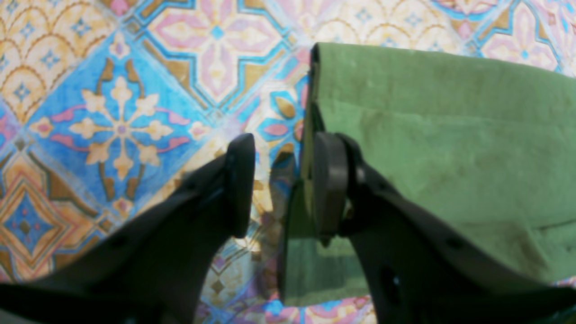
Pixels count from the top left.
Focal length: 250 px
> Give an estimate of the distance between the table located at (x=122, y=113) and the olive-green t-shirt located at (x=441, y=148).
Roughly 9 inches.
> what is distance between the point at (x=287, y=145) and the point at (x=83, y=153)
Somewhere around 5 inches.
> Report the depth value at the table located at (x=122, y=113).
6 inches, roughly.
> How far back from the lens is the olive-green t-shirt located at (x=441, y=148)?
7 inches, roughly.
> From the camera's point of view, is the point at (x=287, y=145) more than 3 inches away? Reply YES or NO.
YES
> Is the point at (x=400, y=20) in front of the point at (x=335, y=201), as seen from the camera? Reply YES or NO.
NO
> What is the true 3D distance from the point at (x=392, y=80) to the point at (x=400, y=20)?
About 2 inches apart.
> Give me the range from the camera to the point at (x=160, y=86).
The camera is 6 inches from the point at (x=160, y=86).
